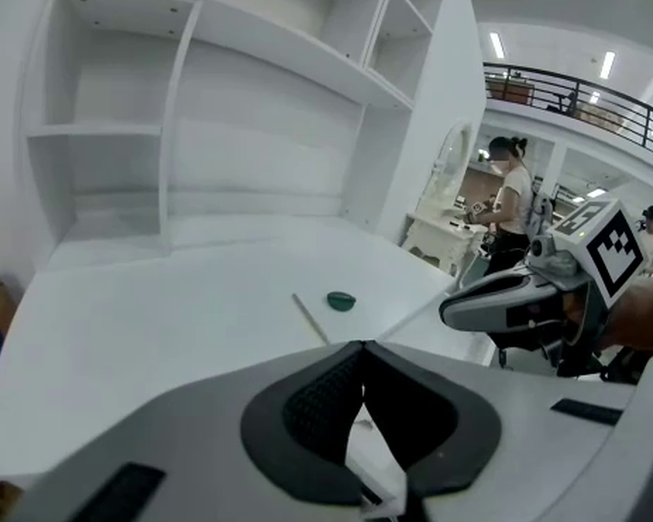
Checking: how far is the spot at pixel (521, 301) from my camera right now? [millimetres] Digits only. 133
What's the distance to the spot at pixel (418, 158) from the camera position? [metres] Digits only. 1.200
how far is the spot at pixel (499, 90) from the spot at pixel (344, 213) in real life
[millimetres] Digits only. 4515
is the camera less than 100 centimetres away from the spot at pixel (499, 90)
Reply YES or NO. NO.
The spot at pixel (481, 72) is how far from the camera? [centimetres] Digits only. 115.6
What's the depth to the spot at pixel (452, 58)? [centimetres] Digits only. 87.8
